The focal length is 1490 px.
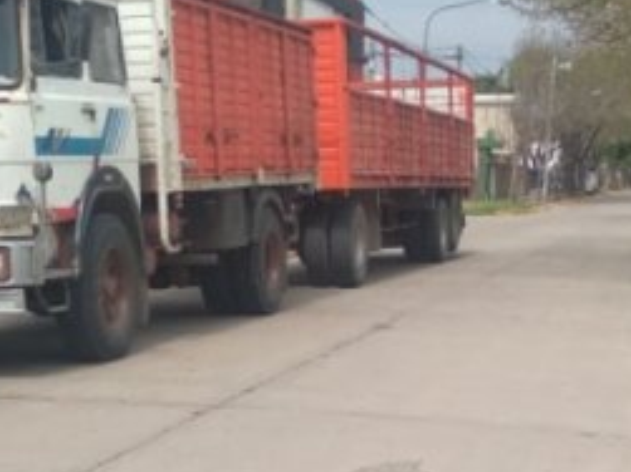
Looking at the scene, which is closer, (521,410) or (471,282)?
(521,410)

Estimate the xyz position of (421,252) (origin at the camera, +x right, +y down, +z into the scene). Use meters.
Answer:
(1.70, 0.26, 24.20)

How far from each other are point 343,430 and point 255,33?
22.5 ft

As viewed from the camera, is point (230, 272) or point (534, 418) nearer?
point (534, 418)

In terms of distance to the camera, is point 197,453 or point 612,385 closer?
point 197,453

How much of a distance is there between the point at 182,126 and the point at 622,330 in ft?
16.6

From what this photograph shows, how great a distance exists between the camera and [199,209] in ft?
45.2

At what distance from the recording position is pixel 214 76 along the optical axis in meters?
13.6

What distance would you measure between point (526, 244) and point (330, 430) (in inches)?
875

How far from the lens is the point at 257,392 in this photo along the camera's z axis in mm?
10300

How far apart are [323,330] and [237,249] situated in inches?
51.8

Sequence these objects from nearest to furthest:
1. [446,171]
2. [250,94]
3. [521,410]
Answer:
1. [521,410]
2. [250,94]
3. [446,171]

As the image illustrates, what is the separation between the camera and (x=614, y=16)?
25420 millimetres

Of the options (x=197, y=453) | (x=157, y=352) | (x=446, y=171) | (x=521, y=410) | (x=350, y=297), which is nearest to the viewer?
(x=197, y=453)

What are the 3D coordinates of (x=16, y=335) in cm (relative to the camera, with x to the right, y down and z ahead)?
(-273, 91, 1360)

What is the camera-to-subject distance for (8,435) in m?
8.66

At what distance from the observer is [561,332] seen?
47.7ft

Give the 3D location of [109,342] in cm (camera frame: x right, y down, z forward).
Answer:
(-159, 82, 1151)

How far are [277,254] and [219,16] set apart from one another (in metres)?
3.01

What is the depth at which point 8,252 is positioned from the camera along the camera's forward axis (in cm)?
1000

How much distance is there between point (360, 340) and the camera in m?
13.5

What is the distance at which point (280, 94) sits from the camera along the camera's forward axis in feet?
51.9

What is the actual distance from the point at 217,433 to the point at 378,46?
39.7ft
